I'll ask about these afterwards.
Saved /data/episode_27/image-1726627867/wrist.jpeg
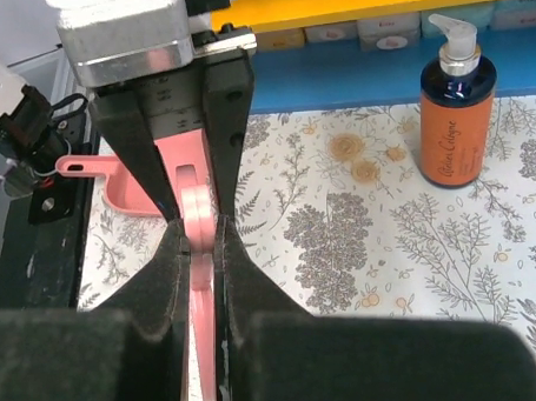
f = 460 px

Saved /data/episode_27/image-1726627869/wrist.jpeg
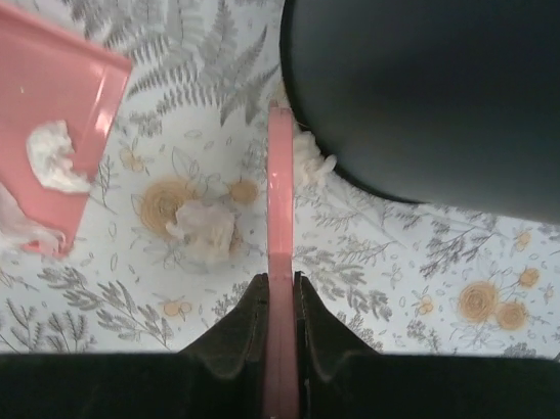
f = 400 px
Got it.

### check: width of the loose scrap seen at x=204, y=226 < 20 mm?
No.

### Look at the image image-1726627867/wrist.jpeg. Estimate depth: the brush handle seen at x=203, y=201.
The brush handle seen at x=203, y=201 sits about 139 mm away.

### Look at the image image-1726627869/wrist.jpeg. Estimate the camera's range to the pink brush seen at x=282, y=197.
Approximately 147 mm.

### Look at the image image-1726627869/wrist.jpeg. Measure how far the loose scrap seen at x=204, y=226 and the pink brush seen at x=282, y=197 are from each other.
That's roughly 169 mm.

